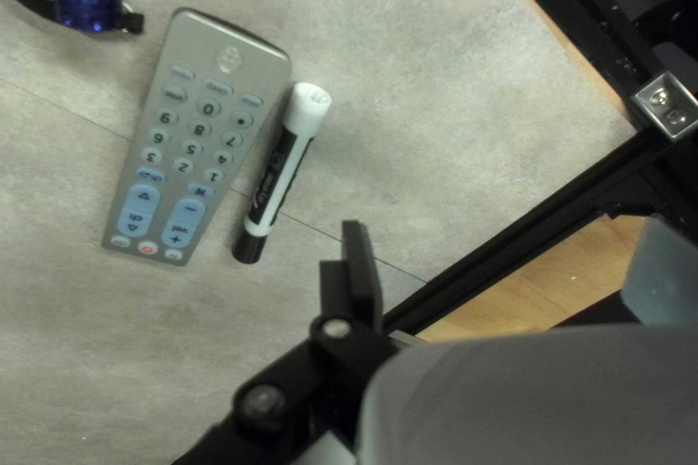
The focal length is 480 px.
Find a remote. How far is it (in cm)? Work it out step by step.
Position in the image: (221, 71)
Edge pixels: (137, 125), (242, 158)
Span in the image = sqrt((242 - 137)^2 + (158 - 125)^2) = 110 px
True span: about 4.7 cm
Depth = focal length * true span / span in the image = 480 * 4.7 / 110 = 20.5 cm
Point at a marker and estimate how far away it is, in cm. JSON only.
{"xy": [310, 101], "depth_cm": 21.6}
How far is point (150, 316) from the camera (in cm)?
35.3
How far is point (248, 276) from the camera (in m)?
0.330
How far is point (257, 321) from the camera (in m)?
0.371
